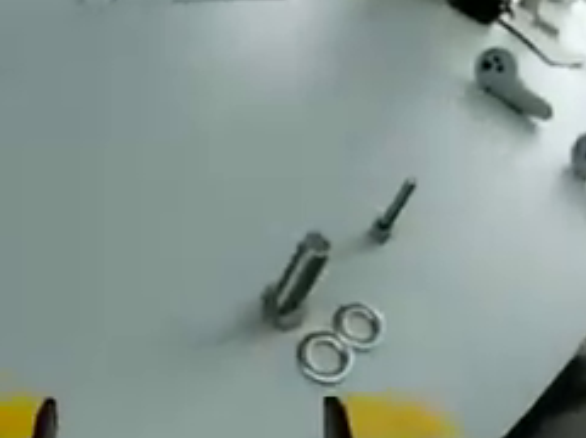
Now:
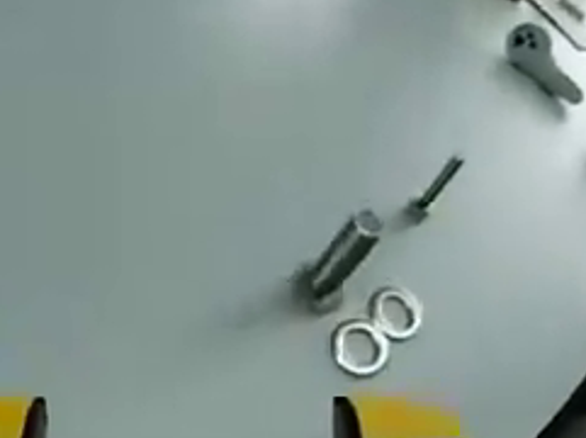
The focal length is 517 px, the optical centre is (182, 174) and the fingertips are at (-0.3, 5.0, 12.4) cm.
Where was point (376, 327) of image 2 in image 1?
[341, 339]
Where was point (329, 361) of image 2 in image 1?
[297, 371]
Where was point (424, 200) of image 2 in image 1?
[384, 222]
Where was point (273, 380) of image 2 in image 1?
[245, 389]
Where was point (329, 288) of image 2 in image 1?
[292, 306]
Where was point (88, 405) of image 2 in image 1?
[84, 417]
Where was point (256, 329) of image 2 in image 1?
[229, 346]
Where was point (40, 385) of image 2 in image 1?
[39, 395]
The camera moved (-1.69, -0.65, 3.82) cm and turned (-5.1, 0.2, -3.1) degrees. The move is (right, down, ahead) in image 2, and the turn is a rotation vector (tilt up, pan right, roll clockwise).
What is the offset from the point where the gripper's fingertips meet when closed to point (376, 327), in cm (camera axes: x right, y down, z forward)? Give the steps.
Match in image 1: (341, 339)
Lens distortion: too large to triangulate
Estimated depth ≈ 27.4 cm
Right of the camera ≈ 11.2 cm
Down from the camera ≈ 8.8 cm
Offset = (right, down, depth) − fingertips = (11.2, 8.8, 27.4) − (-0.3, 5.0, 12.4) = (11.5, 3.8, 15.0) cm
Would the fingertips close on that exact spot? no
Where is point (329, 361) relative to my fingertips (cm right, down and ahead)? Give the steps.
Match in image 1: (297, 371)
Lens distortion: too large to triangulate
Estimated depth ≈ 25.5 cm
Right of the camera ≈ 7.8 cm
Down from the camera ≈ 10.0 cm
Offset = (right, down, depth) − fingertips = (7.8, 10.0, 25.5) − (-0.3, 5.0, 12.4) = (8.1, 5.0, 13.1) cm
Would the fingertips close on that exact spot? no
